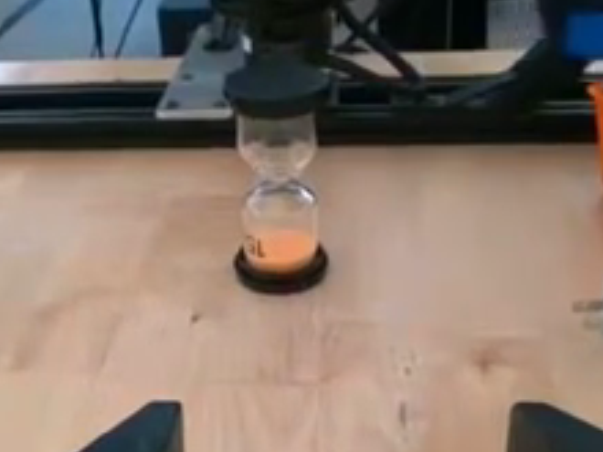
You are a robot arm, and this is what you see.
Find out if the spot at [365, 72] is farther than 100 centimeters from the camera
A. No B. Yes
A

Compute the depth of the spot at [26, 83] in camera coordinates.
A. 40.9 centimeters B. 110.5 centimeters C. 67.2 centimeters
C

depth check: the spot at [182, 234] beyond the spot at [535, 321]?
A. No B. Yes
B

Tell me the distance from the viewpoint to the spot at [374, 368].
A. 5.0 centimeters B. 36.5 centimeters C. 18.8 centimeters D. 9.7 centimeters
B

Find the distance between the spot at [47, 179] and the camera.
A. 53.1 centimeters B. 26.3 centimeters C. 107.6 centimeters D. 13.0 centimeters
A

